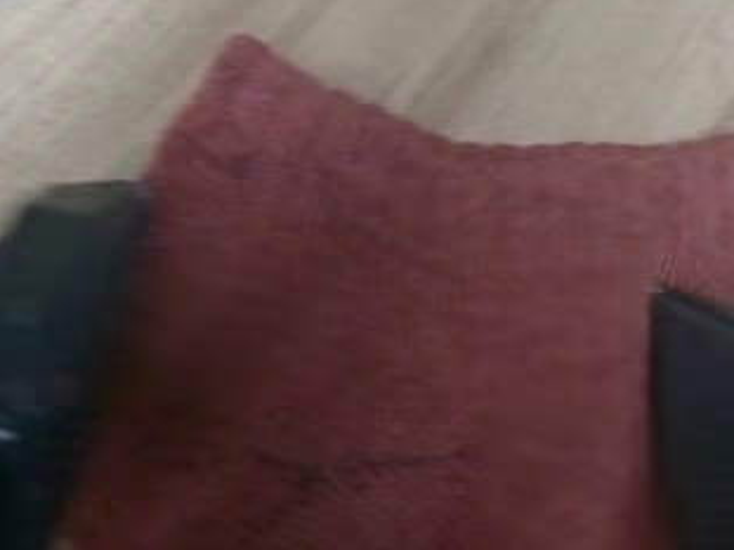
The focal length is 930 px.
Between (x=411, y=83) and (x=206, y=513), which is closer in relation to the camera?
(x=206, y=513)

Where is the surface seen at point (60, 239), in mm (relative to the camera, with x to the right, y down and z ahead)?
(-26, -3, 77)

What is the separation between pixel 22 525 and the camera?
0.065m

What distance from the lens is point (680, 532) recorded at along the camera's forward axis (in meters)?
0.085

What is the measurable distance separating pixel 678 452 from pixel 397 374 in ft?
0.093

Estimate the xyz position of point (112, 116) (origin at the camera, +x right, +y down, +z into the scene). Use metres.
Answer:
(-0.033, -0.020, 0.117)

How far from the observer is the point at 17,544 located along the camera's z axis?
0.065 metres

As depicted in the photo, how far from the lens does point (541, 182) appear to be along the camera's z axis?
0.108 meters

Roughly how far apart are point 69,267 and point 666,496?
61 millimetres

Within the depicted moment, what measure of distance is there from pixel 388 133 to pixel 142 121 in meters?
0.032

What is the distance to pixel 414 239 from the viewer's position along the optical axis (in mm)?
103

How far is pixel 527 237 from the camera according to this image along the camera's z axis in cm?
10.5

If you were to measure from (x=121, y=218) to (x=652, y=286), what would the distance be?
0.057m

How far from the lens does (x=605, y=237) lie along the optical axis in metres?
0.105

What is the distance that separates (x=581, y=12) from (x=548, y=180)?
38 mm

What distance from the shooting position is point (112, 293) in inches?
3.02

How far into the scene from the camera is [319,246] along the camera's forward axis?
10.1 cm

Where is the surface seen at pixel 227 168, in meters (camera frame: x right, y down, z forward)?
(-0.015, -0.012, 0.101)
